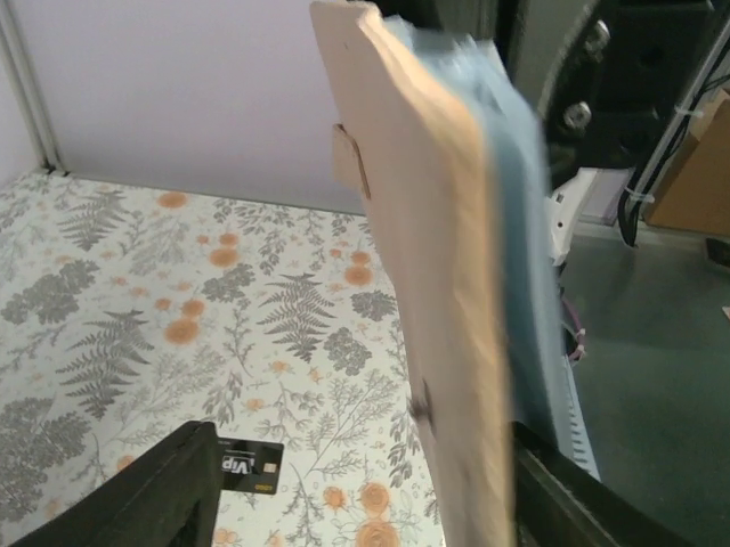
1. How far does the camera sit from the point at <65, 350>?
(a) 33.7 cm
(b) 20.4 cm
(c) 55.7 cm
(c) 55.7 cm
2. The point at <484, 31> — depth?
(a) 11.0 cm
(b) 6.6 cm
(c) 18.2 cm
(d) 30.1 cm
(a) 11.0 cm
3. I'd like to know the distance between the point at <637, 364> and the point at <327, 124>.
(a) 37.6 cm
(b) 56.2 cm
(b) 56.2 cm
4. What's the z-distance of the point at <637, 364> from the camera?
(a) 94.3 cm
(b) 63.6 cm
(b) 63.6 cm
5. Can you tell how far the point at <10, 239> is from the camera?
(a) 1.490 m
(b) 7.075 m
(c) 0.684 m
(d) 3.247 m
(c) 0.684 m
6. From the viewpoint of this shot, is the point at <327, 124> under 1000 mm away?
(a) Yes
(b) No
(a) Yes
